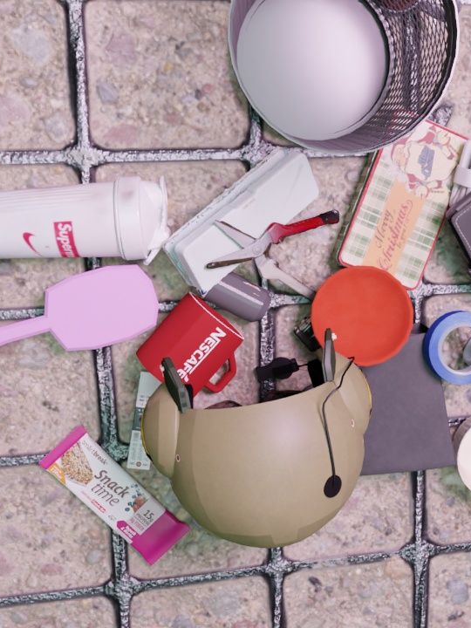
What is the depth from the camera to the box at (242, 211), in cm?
93.1
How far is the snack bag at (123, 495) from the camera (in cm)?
100.0
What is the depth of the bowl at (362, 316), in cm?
96.9
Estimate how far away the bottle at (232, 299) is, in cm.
96.9
